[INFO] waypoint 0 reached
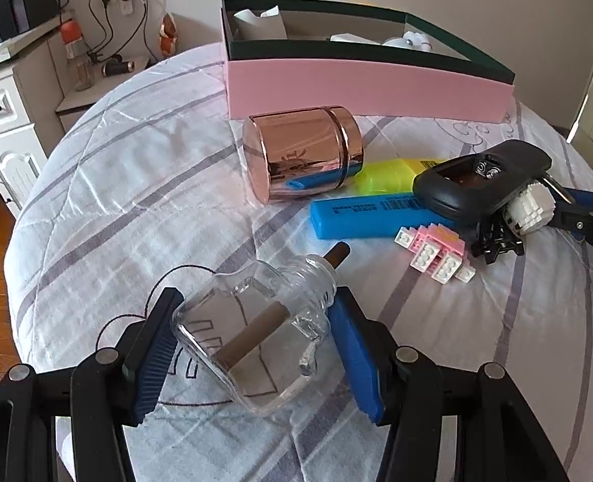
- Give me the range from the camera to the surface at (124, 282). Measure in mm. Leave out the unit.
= 120
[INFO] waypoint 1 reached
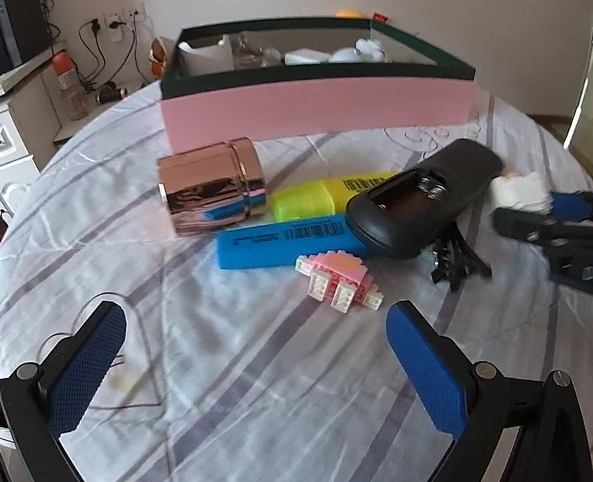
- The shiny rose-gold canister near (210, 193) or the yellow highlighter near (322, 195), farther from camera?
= yellow highlighter
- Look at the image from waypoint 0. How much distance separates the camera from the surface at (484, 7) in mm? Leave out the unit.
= 1141
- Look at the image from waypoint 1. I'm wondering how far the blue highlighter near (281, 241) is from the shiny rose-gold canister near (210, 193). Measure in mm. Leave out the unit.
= 42
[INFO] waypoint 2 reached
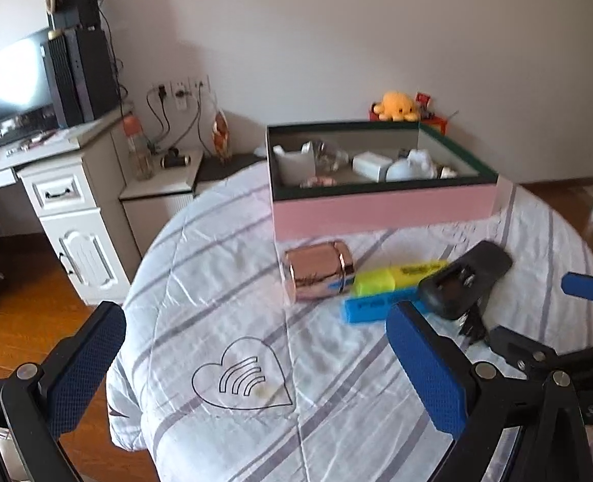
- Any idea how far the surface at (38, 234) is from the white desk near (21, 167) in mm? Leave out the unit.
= 1030
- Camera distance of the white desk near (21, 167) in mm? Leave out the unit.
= 751
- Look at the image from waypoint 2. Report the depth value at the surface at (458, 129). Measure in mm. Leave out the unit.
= 1500
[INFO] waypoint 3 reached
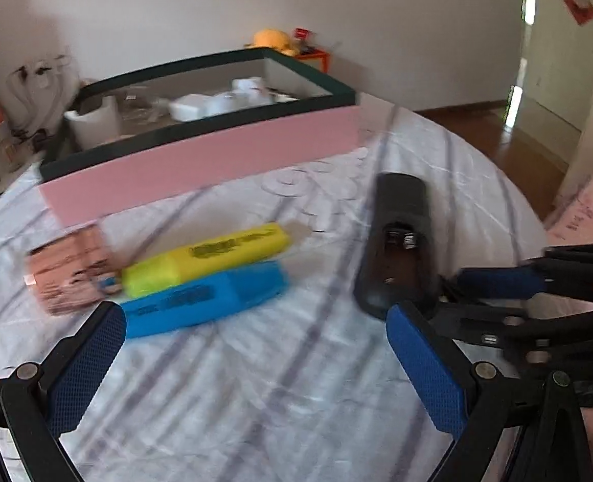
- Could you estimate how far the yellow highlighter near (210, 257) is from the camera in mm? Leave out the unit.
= 179
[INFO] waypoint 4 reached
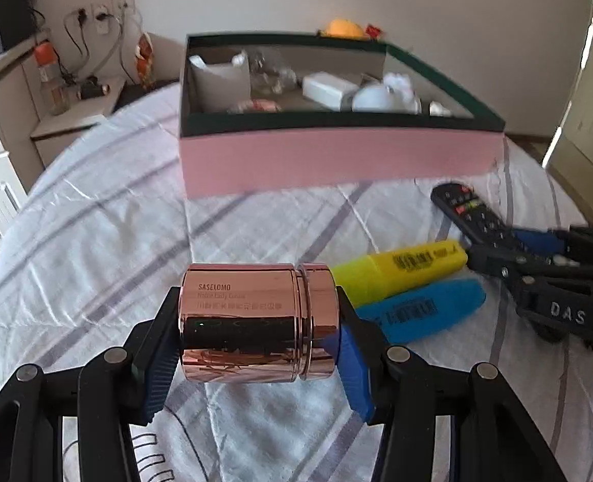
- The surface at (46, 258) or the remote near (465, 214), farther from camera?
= remote near (465, 214)
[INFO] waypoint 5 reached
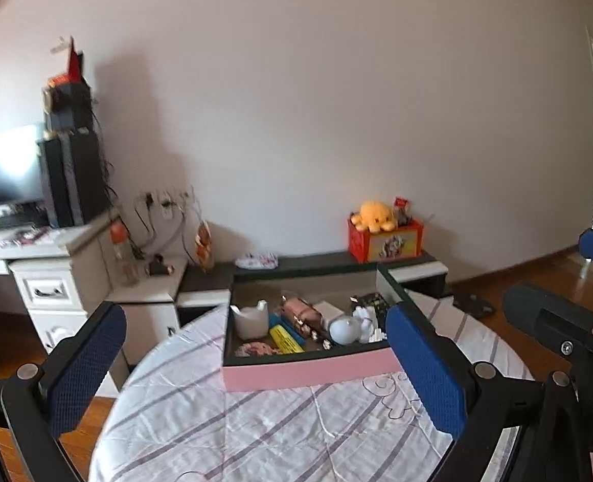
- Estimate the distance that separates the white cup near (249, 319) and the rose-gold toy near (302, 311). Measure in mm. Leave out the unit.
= 79
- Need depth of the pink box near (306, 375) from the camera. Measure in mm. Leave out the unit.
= 372
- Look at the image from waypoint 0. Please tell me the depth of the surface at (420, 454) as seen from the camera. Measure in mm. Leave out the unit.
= 47
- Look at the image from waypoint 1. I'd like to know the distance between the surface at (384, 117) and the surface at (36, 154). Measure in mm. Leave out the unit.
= 1006
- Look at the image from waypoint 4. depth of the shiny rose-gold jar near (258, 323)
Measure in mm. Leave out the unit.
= 93
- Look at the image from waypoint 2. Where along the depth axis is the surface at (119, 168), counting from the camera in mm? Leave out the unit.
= 1057
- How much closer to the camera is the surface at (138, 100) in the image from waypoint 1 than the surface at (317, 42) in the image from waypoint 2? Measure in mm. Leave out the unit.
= 876
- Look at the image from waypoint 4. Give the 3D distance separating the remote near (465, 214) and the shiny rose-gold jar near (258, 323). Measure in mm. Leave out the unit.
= 177
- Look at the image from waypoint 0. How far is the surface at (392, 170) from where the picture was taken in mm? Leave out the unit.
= 166
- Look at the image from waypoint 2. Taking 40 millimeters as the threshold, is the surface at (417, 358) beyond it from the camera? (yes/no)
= Yes
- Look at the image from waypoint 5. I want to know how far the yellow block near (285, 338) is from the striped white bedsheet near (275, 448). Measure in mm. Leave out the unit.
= 174
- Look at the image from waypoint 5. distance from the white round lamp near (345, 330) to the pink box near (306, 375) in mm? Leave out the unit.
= 89
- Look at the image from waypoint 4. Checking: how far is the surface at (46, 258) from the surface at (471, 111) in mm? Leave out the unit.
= 379
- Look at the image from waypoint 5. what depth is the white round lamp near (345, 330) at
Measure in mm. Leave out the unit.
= 428
